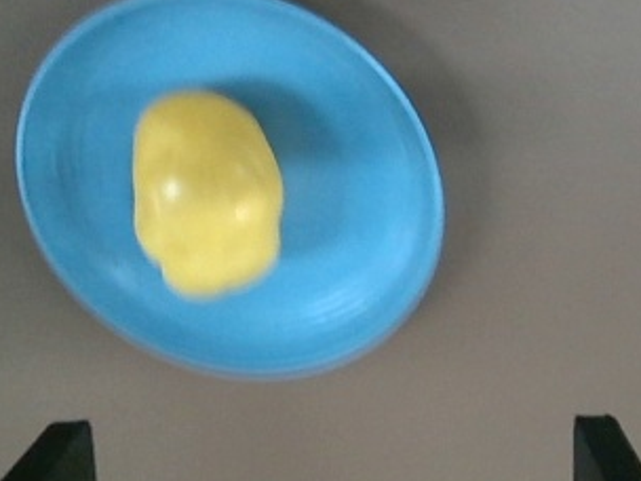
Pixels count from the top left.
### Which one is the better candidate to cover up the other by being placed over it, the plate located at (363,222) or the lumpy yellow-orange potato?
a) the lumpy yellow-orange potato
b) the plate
b)

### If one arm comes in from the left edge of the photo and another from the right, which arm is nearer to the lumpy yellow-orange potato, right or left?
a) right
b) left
b)

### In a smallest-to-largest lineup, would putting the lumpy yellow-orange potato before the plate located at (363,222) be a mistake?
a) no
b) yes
a)

